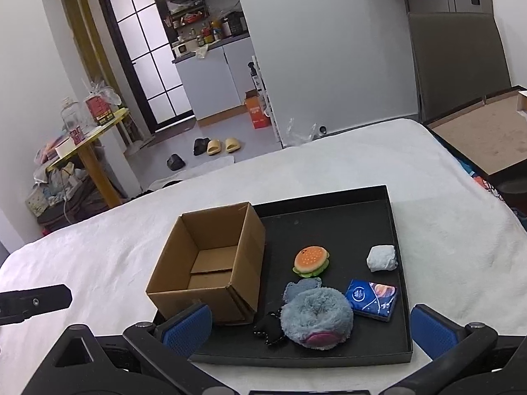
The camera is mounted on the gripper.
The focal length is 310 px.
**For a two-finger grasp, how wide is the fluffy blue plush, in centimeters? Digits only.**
9.7

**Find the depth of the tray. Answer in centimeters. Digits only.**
44.6

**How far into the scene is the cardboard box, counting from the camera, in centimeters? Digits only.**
57.0

